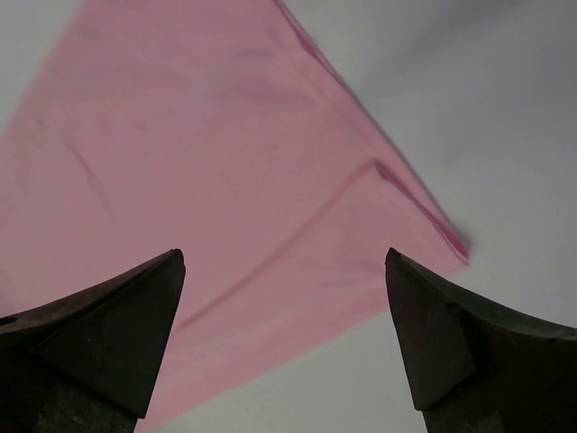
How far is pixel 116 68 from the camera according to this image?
0.26m

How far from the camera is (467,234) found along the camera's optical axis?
0.28m

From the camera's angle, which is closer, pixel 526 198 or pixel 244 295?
pixel 526 198

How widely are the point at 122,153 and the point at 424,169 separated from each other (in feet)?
0.80

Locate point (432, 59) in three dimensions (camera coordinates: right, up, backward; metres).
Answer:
(0.088, 0.100, -0.227)

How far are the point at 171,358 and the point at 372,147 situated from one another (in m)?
0.33

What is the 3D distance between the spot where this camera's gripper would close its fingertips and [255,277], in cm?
18.9

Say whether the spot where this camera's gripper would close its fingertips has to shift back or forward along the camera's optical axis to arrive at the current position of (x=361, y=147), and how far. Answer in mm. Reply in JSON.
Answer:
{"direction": "forward", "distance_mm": 111}

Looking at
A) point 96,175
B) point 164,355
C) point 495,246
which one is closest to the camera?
point 495,246

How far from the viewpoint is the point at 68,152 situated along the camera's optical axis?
0.991ft

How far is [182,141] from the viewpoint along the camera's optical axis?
0.28 meters

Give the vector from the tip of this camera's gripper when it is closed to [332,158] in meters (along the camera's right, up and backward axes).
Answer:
(0.033, 0.061, -0.118)

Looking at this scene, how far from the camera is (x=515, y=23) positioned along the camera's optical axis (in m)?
0.21

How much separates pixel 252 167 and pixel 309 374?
239 millimetres

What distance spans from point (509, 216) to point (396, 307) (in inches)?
7.28

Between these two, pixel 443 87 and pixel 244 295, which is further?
pixel 244 295

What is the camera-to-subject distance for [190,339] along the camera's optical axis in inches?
15.16

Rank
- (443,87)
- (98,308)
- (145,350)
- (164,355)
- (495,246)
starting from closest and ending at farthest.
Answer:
(98,308), (145,350), (443,87), (495,246), (164,355)

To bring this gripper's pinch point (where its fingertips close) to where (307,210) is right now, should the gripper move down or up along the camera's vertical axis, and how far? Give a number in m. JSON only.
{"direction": "up", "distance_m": 0.022}

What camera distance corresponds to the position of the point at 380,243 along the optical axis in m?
0.29

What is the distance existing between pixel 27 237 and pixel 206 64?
0.27 metres

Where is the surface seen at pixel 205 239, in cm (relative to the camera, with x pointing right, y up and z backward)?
(-8.2, -2.2, -32.1)

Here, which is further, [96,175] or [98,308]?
[96,175]

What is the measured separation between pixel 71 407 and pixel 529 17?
280mm

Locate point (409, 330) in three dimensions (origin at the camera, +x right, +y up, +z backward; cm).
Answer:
(3.8, -3.8, -11.7)

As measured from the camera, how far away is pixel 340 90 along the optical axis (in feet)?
0.80

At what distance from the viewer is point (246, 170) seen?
0.930 feet
